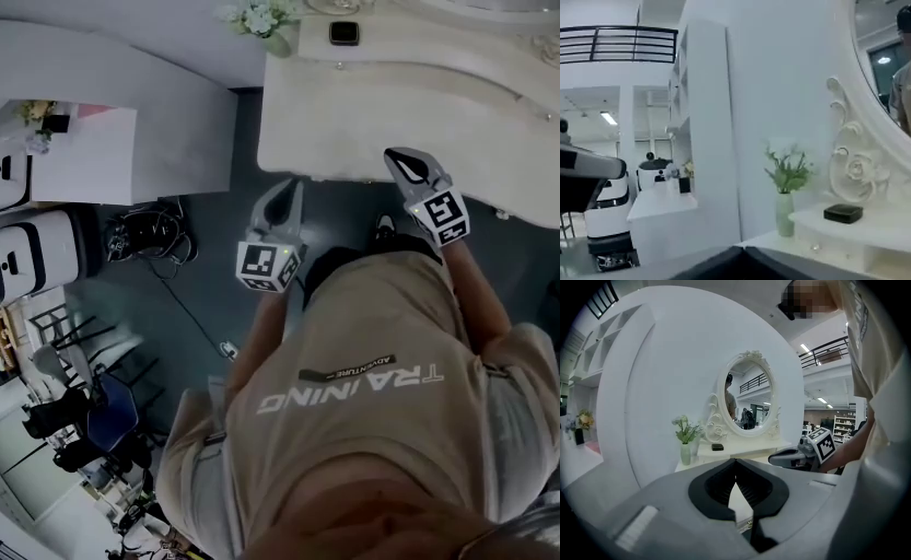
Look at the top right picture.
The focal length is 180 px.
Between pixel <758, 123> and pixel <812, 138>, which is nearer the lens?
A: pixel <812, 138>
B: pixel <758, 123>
A: pixel <812, 138>
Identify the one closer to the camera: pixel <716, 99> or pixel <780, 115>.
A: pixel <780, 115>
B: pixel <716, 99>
A: pixel <780, 115>
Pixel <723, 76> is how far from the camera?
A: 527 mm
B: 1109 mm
B: 1109 mm
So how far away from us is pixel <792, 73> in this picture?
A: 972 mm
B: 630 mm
B: 630 mm
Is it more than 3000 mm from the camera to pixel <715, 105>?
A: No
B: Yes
A: No
